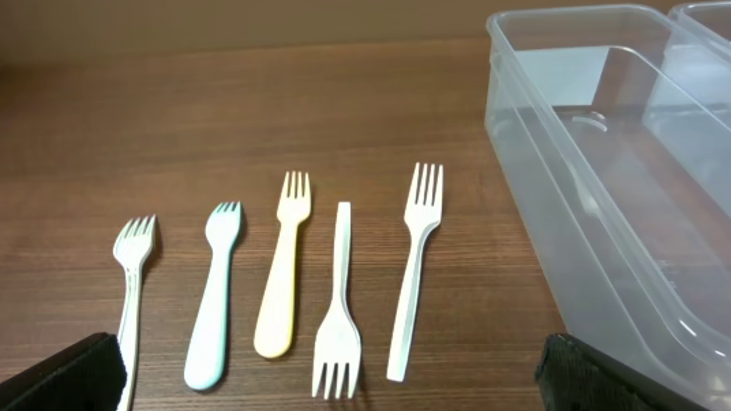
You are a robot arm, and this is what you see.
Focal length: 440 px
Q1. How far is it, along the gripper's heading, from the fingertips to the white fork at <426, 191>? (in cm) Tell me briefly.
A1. Approx. 25.3 centimeters.

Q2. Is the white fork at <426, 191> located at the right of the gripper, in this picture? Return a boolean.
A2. true

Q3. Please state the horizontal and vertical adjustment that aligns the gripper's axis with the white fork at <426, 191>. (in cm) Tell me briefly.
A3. The gripper should go 7.4 centimeters right and 8.1 centimeters down.

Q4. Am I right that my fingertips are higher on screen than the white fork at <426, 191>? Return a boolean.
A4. False.

